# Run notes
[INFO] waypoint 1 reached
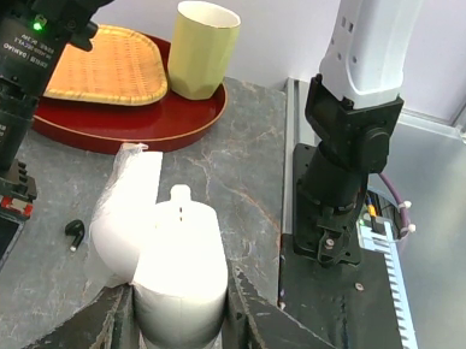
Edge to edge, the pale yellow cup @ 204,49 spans 79 mm.
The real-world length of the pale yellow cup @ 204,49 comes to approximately 128 mm.
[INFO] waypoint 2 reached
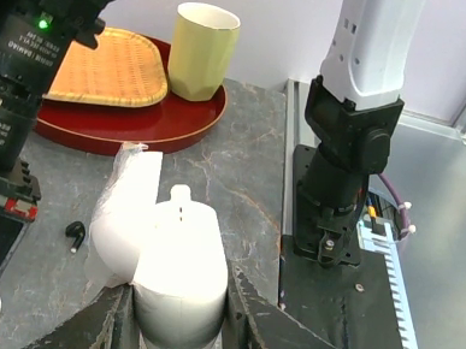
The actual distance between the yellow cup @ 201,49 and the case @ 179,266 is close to 532 mm.
